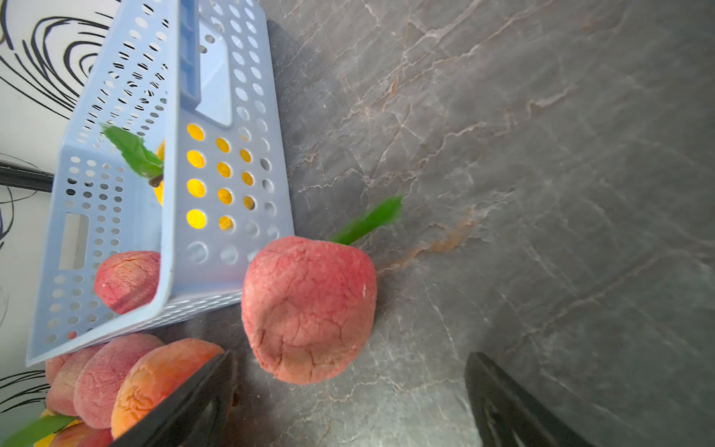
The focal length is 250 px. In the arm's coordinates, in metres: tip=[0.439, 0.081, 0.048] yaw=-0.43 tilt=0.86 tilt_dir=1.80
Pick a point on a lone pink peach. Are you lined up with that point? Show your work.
Lone pink peach: pixel (310, 310)
Going straight down, the gripper lands at: (395, 342)
Gap right in the image ≈ -0.014 m
Gap up in the image ≈ 0.018 m
Image right, in the arm's axes = (cos(yaw), sin(yaw)) = (cos(-0.43), sin(-0.43)) = (0.909, -0.417)
Image up, in the arm's axes = (-sin(yaw), cos(yaw)) = (0.417, 0.909)
Move = gap right * image right + gap up * image up = -0.014 * (0.909, -0.417) + 0.018 * (0.417, 0.909) = (-0.005, 0.022) m
Goal = tip + move = (0.439, 0.081) + (-0.005, 0.022) = (0.434, 0.103) m
Length of the move = sqrt((-0.005)^2 + 0.022^2) = 0.023 m
Lined up (within 0.02 m)? 0.023 >= 0.02, so no
